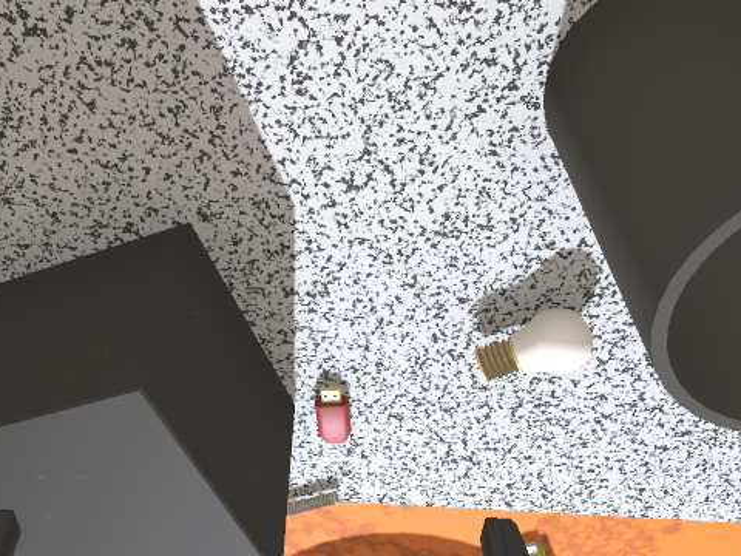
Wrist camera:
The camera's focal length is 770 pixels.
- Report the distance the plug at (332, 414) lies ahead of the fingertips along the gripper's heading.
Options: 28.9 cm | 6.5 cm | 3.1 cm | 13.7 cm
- 13.7 cm
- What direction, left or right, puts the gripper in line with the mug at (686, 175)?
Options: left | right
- right
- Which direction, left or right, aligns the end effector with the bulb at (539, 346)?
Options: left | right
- right
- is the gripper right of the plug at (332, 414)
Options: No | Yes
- No
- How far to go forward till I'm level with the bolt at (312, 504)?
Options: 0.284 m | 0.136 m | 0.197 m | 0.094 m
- 0.136 m
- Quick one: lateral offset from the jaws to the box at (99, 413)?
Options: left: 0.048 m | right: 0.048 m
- left: 0.048 m
